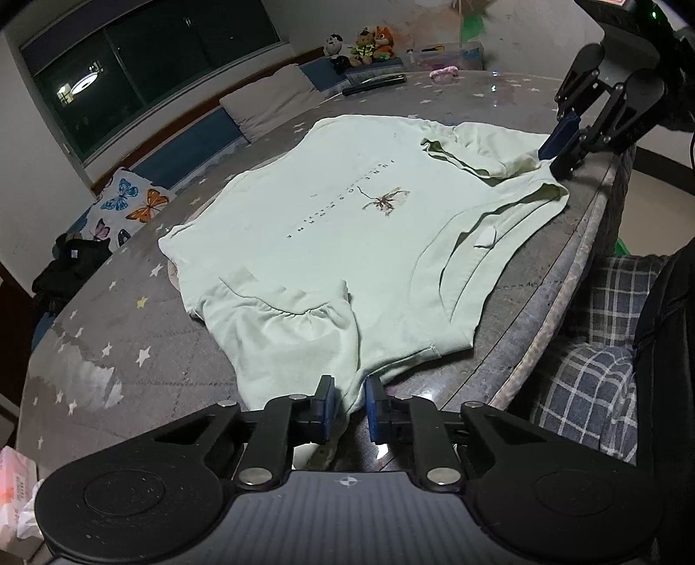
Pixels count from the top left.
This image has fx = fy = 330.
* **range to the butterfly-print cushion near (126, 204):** 132 cm.
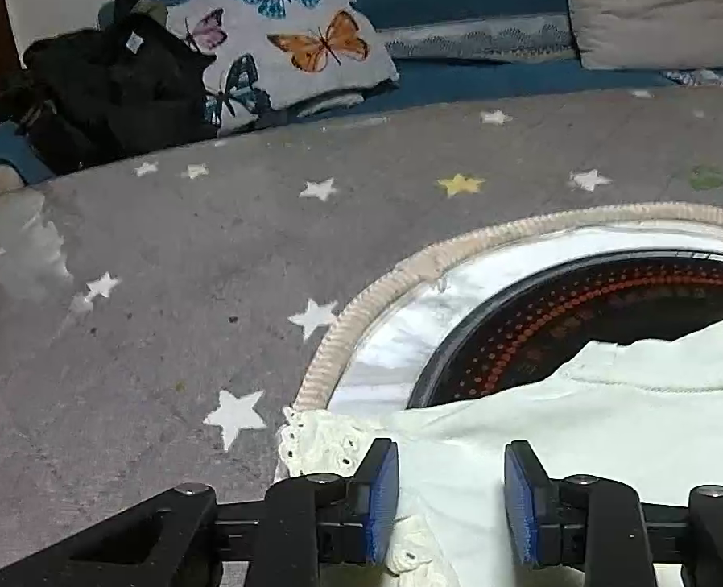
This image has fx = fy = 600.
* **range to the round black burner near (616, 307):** 24 cm.
